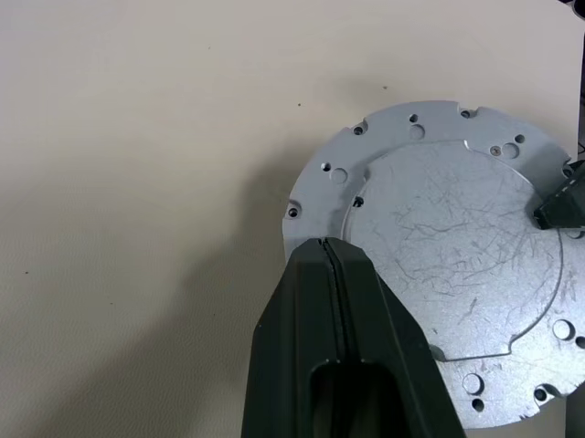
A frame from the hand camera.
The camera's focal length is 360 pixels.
Weighing the spot at (512,243) against the spot at (202,150) for camera distance, the nearer is the spot at (512,243).
The camera depth at the lid @ (438,246) is 0.101 metres.
The image puts the spot at (459,182) at a depth of 0.106 metres.
The camera depth at the spot at (24,380) is 0.089 metres.
The vector from the lid @ (438,246) to the spot at (51,349) has a length of 0.109 metres.
The range from the camera to the spot at (222,262) is 0.120 metres.
The Euclidean distance from the spot at (459,182) to the spot at (512,243) measures 0.023 metres.
